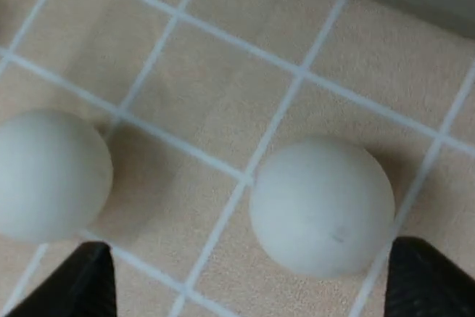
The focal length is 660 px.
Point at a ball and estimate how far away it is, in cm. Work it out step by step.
Location: (323, 202)
Endpoints: (251, 191), (391, 222)
Apparent size = √((391 − 251)² + (222 − 191)²) = 143 px
True size ≈ 3.8 cm
Depth = focal length × true size / apparent size = 660 × 3.8 / 143 = 17.5 cm
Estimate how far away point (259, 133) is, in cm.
21.4
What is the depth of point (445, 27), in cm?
13.0
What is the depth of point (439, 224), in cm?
20.1
